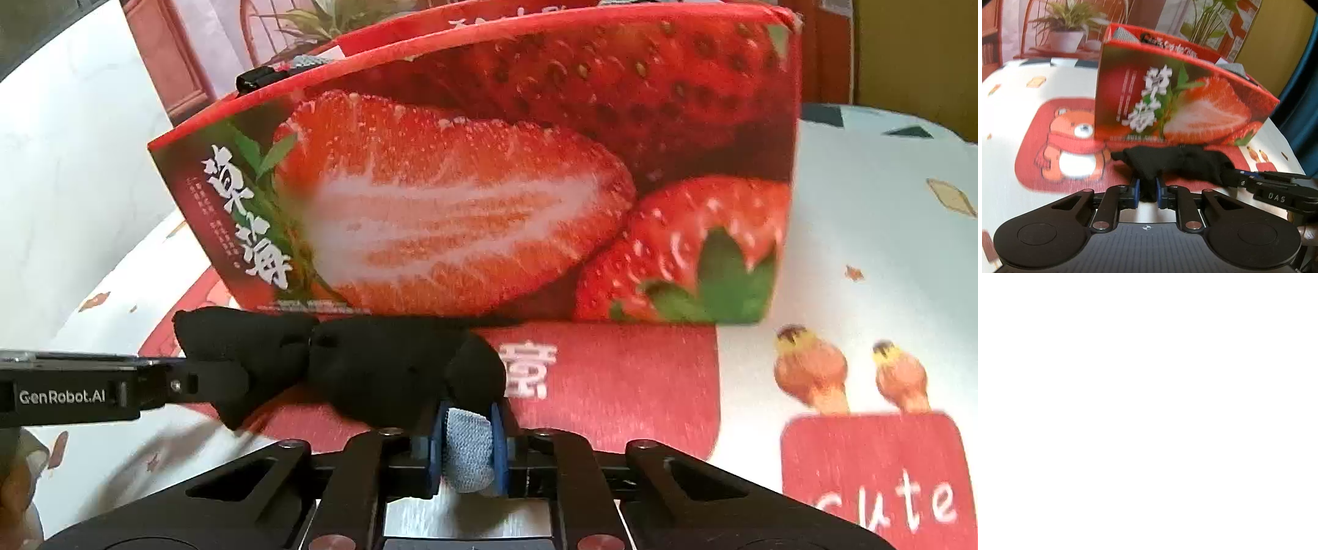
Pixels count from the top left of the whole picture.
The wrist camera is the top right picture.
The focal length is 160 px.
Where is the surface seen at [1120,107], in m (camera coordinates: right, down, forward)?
(-0.030, -0.037, 0.170)

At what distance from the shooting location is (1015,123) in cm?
17.9

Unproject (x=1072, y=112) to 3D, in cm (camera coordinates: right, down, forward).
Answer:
(-12.0, -4.6, 23.1)

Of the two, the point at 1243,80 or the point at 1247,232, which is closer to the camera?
the point at 1247,232

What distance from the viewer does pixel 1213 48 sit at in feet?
1.801

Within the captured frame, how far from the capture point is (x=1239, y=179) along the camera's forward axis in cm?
17.5

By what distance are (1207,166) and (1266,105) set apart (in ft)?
0.526

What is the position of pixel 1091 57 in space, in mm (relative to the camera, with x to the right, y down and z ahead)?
(-218, -324, 524)

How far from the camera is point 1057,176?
0.154 metres

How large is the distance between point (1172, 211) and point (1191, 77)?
0.152 metres

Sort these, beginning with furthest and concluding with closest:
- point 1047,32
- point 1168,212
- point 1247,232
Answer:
1. point 1047,32
2. point 1168,212
3. point 1247,232

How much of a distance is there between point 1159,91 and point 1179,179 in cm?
10.8

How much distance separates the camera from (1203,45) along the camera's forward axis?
537 millimetres

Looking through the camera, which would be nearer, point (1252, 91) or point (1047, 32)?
point (1252, 91)

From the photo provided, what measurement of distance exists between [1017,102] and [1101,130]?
190 millimetres

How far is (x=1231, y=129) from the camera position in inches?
9.39

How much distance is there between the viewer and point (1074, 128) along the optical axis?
209 millimetres

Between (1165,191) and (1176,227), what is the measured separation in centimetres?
4.5

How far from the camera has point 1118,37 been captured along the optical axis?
21.5cm

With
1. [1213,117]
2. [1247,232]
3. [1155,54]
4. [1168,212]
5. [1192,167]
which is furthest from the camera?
[1213,117]

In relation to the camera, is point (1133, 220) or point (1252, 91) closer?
point (1133, 220)

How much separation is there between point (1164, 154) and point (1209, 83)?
99mm

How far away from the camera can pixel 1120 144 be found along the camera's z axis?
0.212 meters
